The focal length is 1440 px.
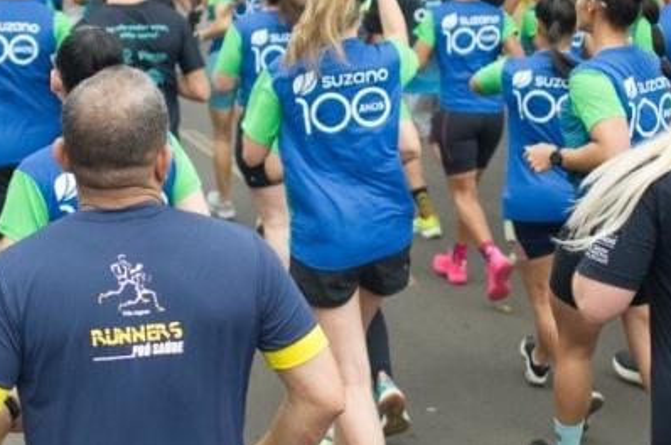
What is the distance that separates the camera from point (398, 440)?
622 cm

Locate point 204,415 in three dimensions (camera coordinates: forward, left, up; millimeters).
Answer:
(2884, 259, -383)

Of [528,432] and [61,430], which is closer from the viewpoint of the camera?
[61,430]

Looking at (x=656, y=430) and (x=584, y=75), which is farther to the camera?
(x=584, y=75)

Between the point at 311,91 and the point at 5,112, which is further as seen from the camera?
the point at 5,112

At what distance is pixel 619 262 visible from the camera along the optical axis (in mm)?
3462

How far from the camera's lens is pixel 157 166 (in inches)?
117

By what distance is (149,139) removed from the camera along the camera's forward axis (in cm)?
294

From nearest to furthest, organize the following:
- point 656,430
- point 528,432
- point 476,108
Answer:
point 656,430 → point 528,432 → point 476,108

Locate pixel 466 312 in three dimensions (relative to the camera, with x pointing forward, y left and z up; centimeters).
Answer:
(797, -72, -50)

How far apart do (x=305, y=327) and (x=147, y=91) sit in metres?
0.59

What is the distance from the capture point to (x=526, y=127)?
609 centimetres

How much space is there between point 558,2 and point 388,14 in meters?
0.79

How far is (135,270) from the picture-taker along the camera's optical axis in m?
2.80

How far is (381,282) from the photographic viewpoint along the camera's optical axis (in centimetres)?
523

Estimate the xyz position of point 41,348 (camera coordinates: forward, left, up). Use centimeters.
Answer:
(280, 57, -24)

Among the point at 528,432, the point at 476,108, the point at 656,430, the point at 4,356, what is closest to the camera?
the point at 4,356

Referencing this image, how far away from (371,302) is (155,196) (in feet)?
8.28

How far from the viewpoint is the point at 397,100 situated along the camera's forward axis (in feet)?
17.1

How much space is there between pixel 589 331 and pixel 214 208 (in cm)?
527

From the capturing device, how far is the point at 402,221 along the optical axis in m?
5.22

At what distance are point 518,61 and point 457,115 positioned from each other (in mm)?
1981

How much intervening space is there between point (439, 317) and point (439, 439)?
1.73 m
